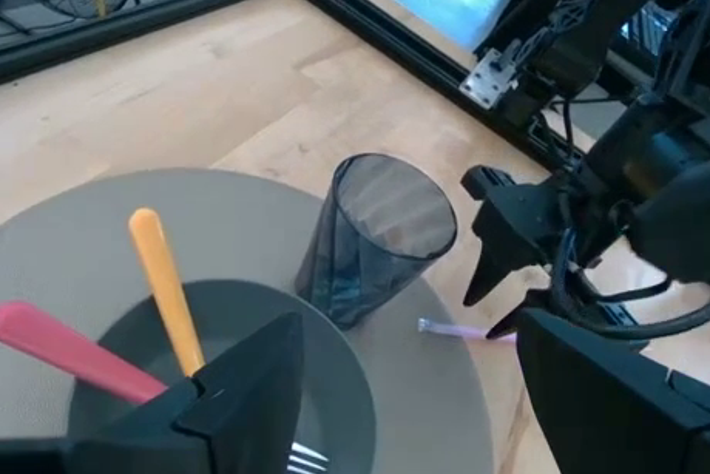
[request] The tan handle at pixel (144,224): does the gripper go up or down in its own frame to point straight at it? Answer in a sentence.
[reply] To aim directly at the tan handle at pixel (144,224), the end effector must shift, in its own frame, down.
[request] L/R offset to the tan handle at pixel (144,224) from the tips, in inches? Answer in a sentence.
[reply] The lateral offset of the tan handle at pixel (144,224) from the gripper fingertips is 5.1 inches to the left.
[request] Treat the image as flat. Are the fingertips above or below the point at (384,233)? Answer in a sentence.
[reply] The fingertips appear below the point at (384,233) in the image.
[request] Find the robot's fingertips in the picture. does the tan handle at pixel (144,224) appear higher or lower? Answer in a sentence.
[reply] The tan handle at pixel (144,224) is higher in the picture.
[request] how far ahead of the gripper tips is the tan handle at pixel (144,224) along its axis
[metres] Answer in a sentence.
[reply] Along the gripper's pointing direction, the tan handle at pixel (144,224) lies ahead of the fingertips by 0.162 metres.
